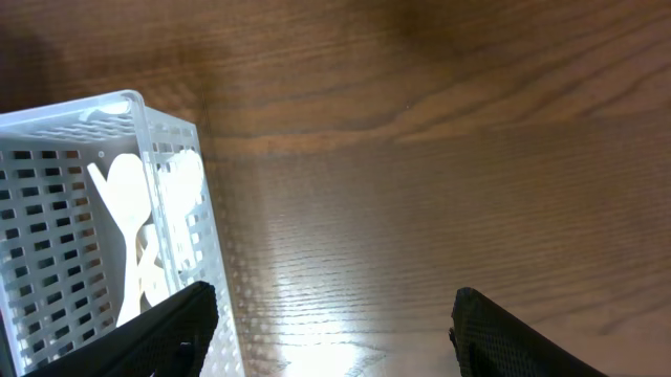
forward end effector travel left to the white utensil at x=124, y=194 (centimeters) = 17.7
the container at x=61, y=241 horizontal side vs hand = left
the white utensil at x=124, y=194 lateral side relative to the gripper = left
